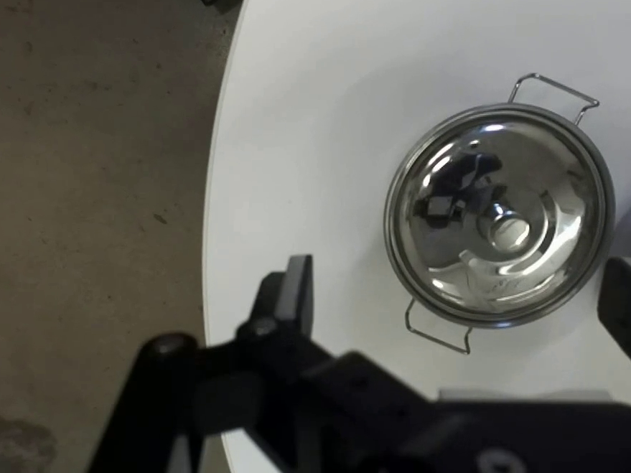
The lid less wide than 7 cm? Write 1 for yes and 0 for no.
0
